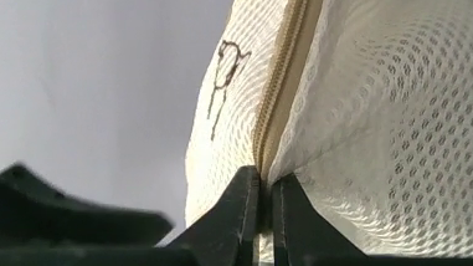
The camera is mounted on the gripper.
> Is the separation between the bag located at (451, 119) and the tool tip below 2.7 centimetres? Answer yes or no.
No
> Which way, and how far, should the hand shift sideways to be centered on the zip?
Right by 0.8 centimetres
> Determine the axial distance between the fingertips and the zip.
2.0 centimetres
